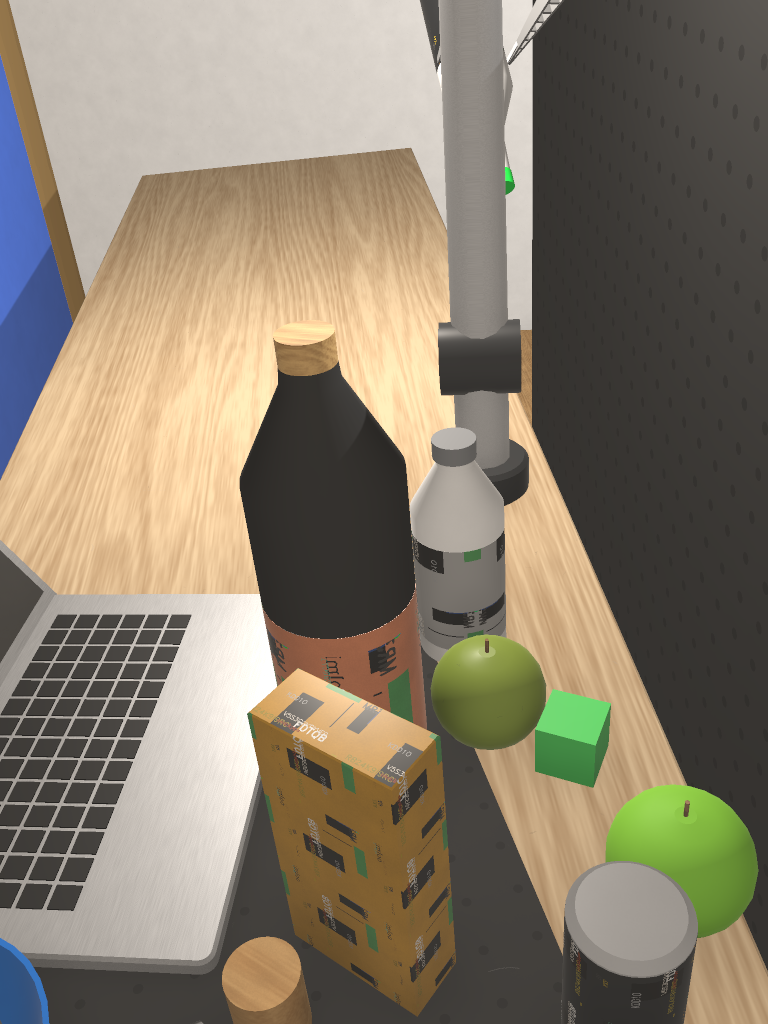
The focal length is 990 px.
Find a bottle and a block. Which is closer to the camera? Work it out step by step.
Bottle: pixel (333, 532), depth ~ 49.0 cm
Block: pixel (572, 737), depth ~ 61.4 cm
Depths: 49.0 < 61.4
Answer: bottle
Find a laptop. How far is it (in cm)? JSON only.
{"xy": [125, 771], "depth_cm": 65.1}
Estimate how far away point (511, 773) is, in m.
0.644
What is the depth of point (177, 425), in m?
1.088
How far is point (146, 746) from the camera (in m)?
0.670
